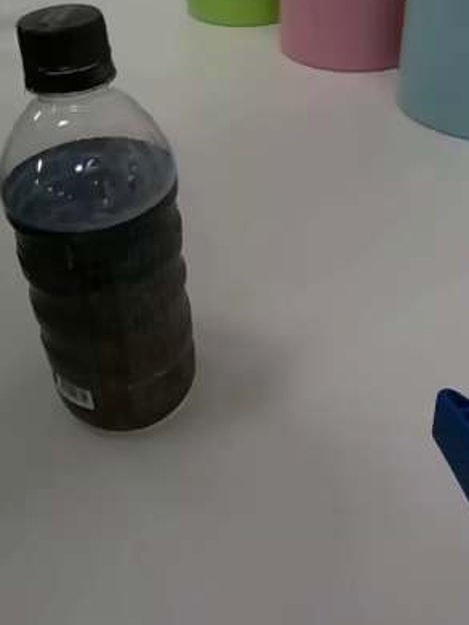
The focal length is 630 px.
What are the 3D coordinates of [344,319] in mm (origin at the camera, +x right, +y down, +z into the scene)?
(59, 3, 347)

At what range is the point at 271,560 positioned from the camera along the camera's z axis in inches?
10.00

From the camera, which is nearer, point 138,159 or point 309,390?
point 138,159

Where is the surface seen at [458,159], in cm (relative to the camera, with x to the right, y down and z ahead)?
(16.7, -11.4, 46.8)

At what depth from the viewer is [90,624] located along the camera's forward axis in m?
0.24

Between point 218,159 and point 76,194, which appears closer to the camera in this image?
point 76,194

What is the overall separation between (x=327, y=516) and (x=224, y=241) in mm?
190

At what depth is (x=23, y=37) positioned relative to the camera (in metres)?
0.20

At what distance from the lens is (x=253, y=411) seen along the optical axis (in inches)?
12.02

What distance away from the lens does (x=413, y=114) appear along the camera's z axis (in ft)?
1.69

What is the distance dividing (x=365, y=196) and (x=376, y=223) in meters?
0.03

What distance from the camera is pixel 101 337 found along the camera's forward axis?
9.95 inches

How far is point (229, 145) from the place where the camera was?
0.49 meters

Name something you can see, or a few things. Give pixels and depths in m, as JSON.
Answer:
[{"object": "bottle", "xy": [100, 221], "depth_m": 0.218}]

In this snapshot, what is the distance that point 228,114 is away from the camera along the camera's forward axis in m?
0.53

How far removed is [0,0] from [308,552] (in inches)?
33.27

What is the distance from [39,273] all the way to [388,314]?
195 millimetres

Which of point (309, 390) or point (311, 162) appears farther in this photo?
point (311, 162)
